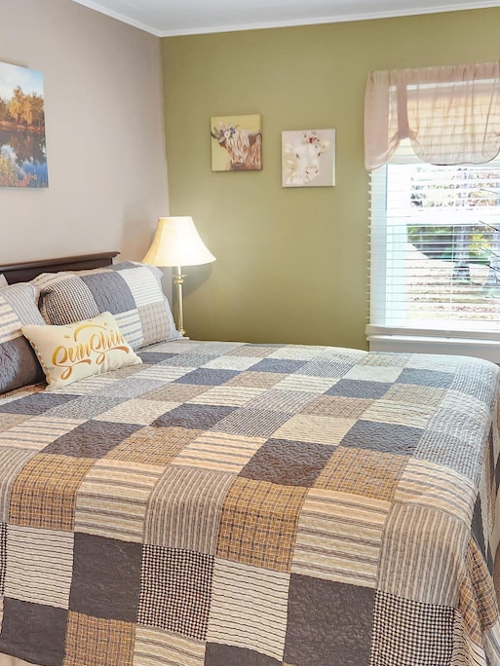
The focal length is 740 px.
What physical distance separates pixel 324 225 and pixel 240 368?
149cm

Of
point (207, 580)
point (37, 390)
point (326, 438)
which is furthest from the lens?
point (37, 390)

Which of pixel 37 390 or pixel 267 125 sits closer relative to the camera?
pixel 37 390

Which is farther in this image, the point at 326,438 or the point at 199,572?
the point at 326,438

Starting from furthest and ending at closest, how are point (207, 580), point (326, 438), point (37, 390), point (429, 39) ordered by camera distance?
point (429, 39), point (37, 390), point (326, 438), point (207, 580)

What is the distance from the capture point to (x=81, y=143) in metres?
3.75

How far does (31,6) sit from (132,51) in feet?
2.77

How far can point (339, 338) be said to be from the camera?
14.2ft

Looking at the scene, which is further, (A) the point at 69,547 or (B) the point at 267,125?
(B) the point at 267,125

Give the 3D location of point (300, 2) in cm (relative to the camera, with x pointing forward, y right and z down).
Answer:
(377, 26, -167)

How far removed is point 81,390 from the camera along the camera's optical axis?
2.70 metres

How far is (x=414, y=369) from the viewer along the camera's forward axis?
2.94 metres

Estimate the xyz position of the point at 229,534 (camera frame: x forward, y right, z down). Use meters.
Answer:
(1.75, -0.05, 0.48)

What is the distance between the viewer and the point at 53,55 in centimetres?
352

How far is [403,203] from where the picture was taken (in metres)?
4.09

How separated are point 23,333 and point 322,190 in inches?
81.7

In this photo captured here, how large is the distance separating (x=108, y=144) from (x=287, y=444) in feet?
8.16

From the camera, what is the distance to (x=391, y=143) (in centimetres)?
398

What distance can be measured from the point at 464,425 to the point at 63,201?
229cm

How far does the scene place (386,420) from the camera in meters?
2.26

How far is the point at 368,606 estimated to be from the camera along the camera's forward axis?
1.62 m

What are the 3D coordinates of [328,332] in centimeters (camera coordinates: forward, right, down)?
(435, 46, 0)

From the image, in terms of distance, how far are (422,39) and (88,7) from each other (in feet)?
5.67
